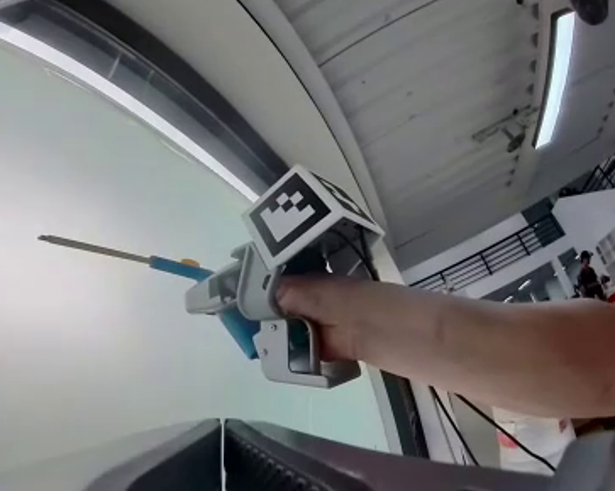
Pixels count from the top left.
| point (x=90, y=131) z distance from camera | 29.4 cm. |
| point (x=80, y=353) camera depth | 14.4 cm. |
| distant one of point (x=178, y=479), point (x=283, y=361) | Point (x=283, y=361). |
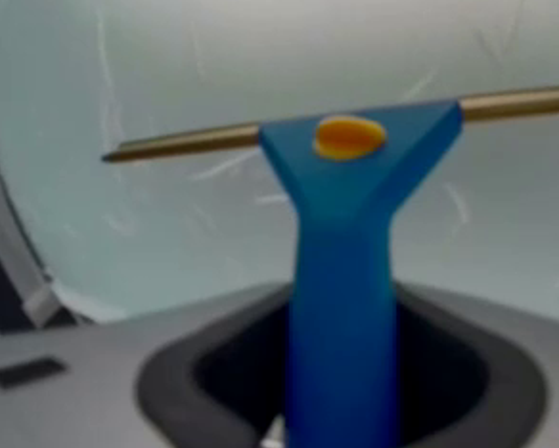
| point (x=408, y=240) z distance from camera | 16.2 cm. |
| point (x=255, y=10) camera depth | 11.8 cm. |
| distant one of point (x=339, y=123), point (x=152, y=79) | Point (x=152, y=79). |
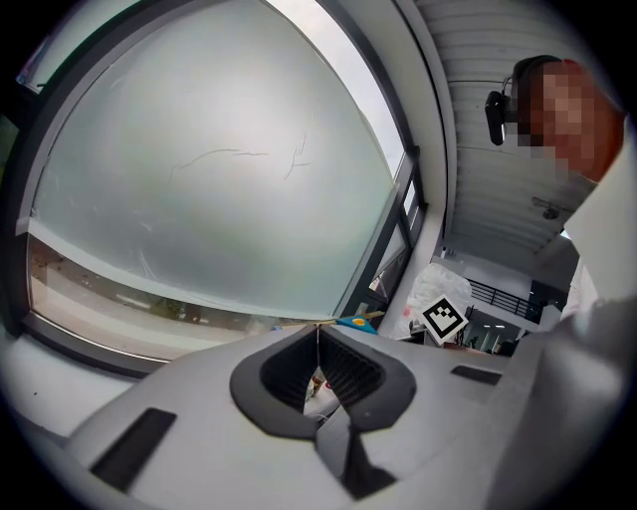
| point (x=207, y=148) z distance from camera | 34.7 cm. |
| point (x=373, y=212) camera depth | 104.4 cm. |
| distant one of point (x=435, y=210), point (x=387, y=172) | Point (x=435, y=210). |
